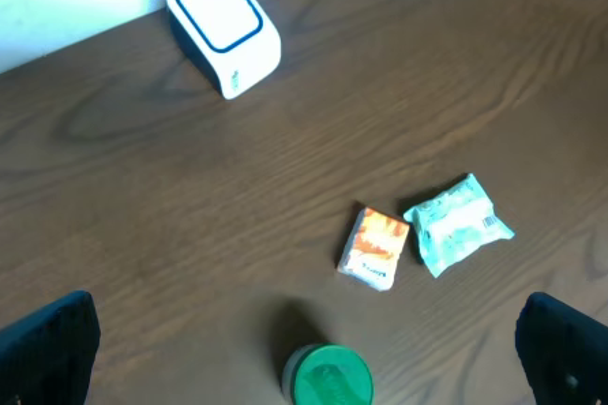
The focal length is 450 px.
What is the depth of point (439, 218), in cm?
48.7
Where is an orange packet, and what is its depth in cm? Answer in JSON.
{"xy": [376, 248], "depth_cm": 45.8}
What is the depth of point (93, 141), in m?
0.482
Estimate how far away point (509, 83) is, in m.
0.607
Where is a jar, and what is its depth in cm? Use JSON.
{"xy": [331, 379], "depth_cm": 35.7}
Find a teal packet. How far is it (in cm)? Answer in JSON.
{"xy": [458, 224], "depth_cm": 49.1}
